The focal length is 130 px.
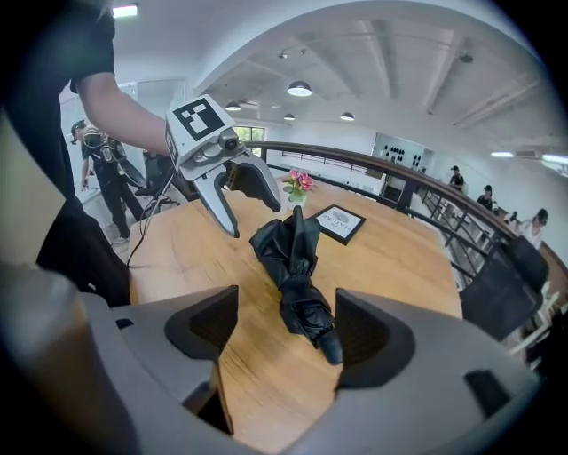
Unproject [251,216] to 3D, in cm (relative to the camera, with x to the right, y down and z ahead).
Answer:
(-11.6, -3.3, 45.3)

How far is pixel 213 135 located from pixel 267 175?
0.10m

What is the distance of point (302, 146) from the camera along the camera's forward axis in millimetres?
971

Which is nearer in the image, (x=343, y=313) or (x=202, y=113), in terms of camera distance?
(x=343, y=313)

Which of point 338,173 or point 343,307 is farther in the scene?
point 338,173

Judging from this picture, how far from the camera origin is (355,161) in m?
0.76

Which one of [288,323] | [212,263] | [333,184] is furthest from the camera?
[333,184]

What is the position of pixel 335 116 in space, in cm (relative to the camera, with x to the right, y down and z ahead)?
(196.9, -424.2, 419.7)

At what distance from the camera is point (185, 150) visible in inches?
4.90

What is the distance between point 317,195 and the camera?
646 millimetres

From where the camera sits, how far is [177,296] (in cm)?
20.1

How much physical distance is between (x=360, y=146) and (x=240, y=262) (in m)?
6.14

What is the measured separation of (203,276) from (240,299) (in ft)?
0.32

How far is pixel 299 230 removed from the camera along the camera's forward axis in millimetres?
189

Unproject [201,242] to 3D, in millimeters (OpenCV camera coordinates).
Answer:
(-226, 44, 329)

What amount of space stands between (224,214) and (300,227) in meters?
0.10

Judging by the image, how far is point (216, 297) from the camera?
0.209ft

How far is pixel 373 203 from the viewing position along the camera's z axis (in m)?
0.64

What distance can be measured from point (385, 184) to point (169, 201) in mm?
6193

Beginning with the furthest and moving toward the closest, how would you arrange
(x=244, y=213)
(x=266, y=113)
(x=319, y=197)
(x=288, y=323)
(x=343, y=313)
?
(x=266, y=113), (x=319, y=197), (x=244, y=213), (x=288, y=323), (x=343, y=313)

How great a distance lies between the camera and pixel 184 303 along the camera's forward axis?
0.159ft

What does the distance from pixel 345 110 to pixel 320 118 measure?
1086mm
